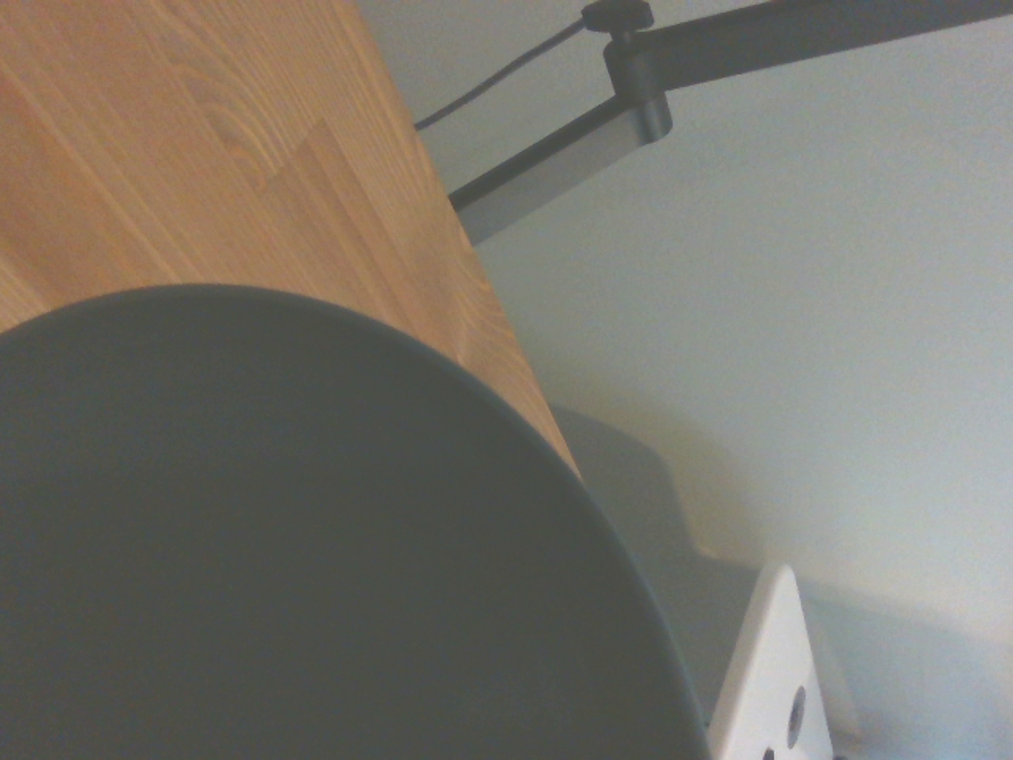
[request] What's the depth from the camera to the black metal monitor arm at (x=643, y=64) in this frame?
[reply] 479 millimeters
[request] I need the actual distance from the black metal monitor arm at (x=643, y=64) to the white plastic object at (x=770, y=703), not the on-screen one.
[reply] 661 millimeters
